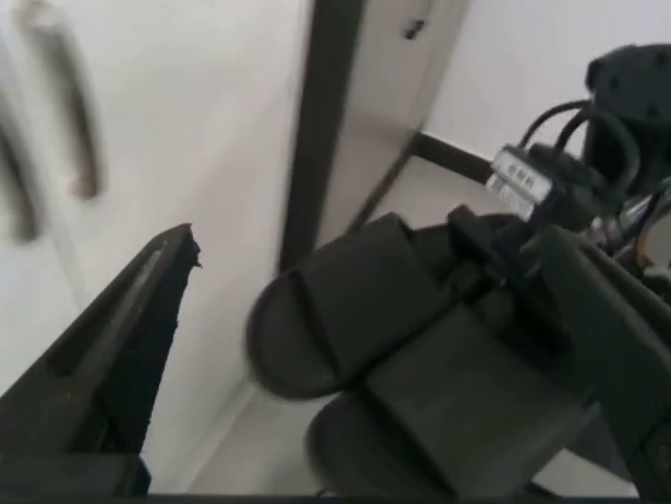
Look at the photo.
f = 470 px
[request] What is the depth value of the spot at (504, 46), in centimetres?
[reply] about 115.2 centimetres
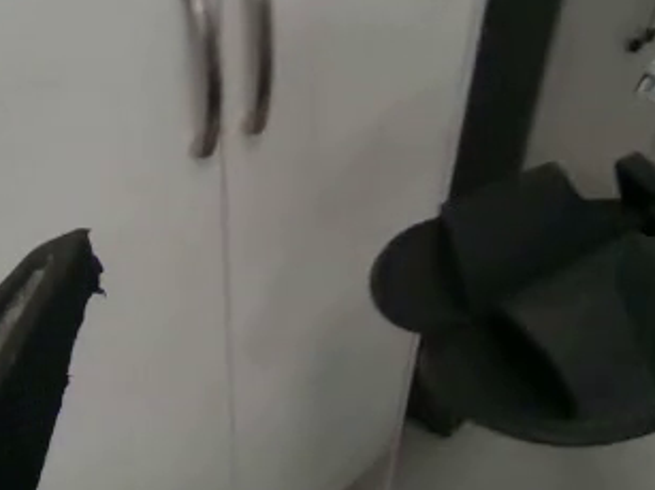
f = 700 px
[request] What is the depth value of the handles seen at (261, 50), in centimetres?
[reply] about 30.5 centimetres
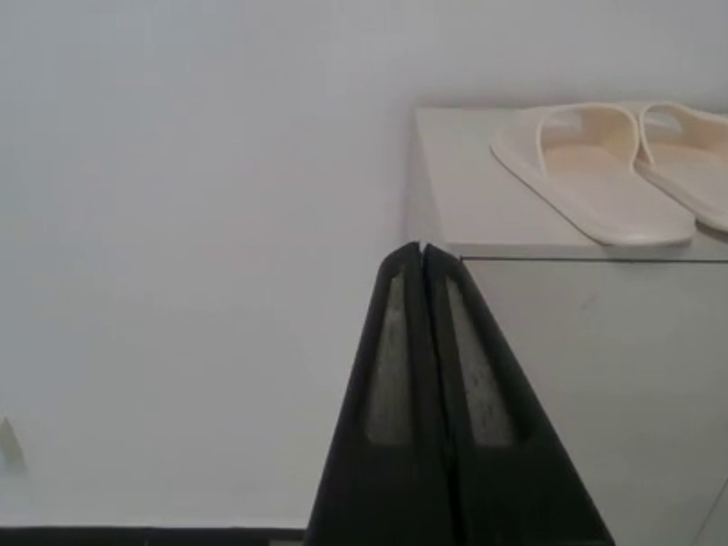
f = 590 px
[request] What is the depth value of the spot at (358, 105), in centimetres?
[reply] about 53.2 centimetres
